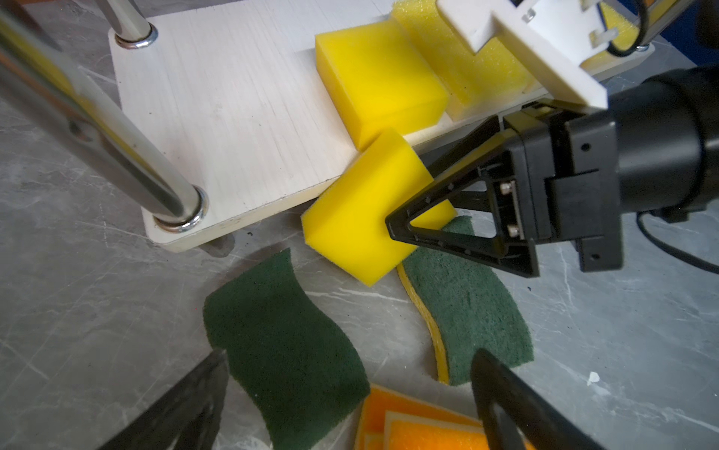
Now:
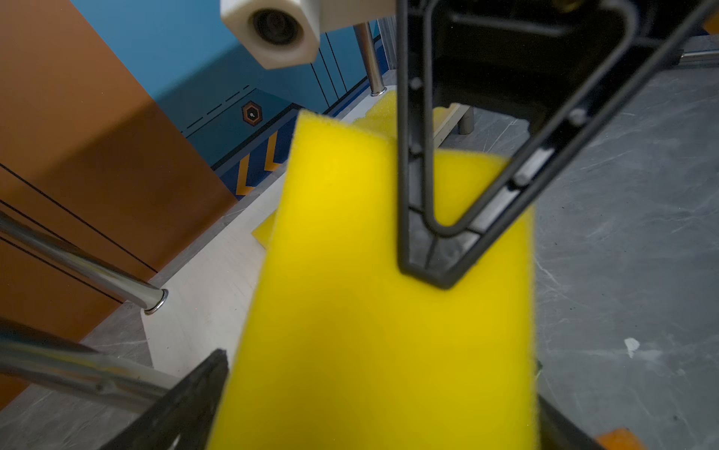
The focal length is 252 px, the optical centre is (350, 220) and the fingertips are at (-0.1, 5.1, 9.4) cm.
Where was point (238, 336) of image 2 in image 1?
[261, 169]
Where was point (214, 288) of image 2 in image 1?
[232, 75]
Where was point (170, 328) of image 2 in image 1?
[157, 89]
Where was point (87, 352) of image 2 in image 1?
[61, 59]
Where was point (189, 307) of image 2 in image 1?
[190, 78]
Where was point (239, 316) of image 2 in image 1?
[263, 136]
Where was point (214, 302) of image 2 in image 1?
[229, 94]
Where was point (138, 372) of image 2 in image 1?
[134, 138]
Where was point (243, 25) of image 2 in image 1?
out of view
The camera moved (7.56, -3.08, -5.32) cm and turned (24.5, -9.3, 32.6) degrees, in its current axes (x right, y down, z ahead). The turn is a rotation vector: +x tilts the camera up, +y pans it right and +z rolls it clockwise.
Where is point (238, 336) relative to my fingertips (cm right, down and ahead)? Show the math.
In image 1: (261, 169)
Lens distortion: small
Without the rotation = (261, 169) rotated by (-24.5, 9.3, -32.6) degrees = (318, 318)
Disparity in x = 318 - 238 = 80 px
Pixels from centre = 318 - 350 = -32 px
Depth = (focal length × move right - pixels from centre × move ahead) / disparity = (252 × 7.56 - (-32) × (-5.32)) / 80 = (1905.12 - 170.24) / 80 = 1734.88 / 80 = 21.7 cm
Right of the camera ≈ -9.7 cm
Down from the camera ≈ 9.4 cm
Offset = (right, down, depth) - fingertips = (-9.7, 9.4, 21.7) - (-0.1, 5.1, 9.4) = (-9.6, 4.3, 12.3) cm
Would the fingertips close on that exact spot? no
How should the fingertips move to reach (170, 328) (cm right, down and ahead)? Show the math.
In image 1: (157, 89)
Lens distortion: small
Without the rotation = (157, 89) rotated by (-24.5, 9.3, -32.6) degrees = (213, 302)
Disparity in x = 213 - 170 = 43 px
Pixels from centre = 213 - 350 = -137 px
Depth = (focal length × move right - pixels from centre × move ahead) / disparity = (252 × 7.56 - (-137) × (-5.32)) / 43 = (1905.12 - 728.84) / 43 = 1176.28 / 43 = 27.4 cm
Right of the camera ≈ -19.6 cm
Down from the camera ≈ 10.9 cm
Offset = (right, down, depth) - fingertips = (-19.6, 10.9, 27.4) - (-0.1, 5.1, 9.4) = (-19.5, 5.8, 18.0) cm
Would the fingertips close on that exact spot? no
